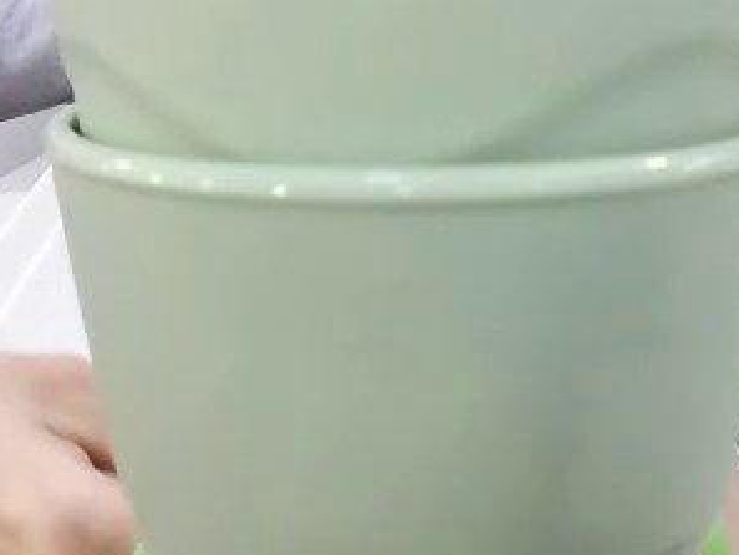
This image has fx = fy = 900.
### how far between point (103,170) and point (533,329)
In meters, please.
0.036 m

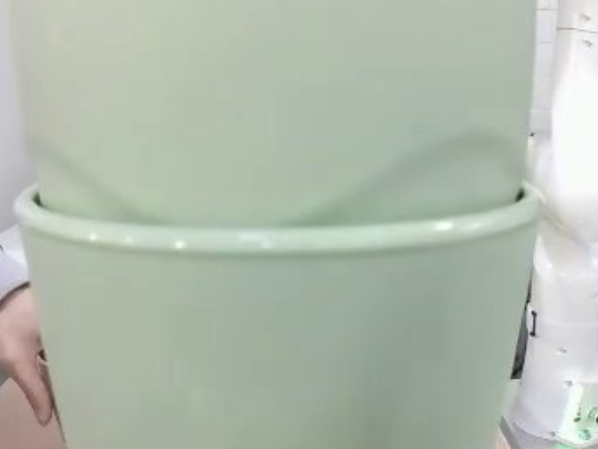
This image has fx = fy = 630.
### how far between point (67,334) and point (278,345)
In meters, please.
0.028 m

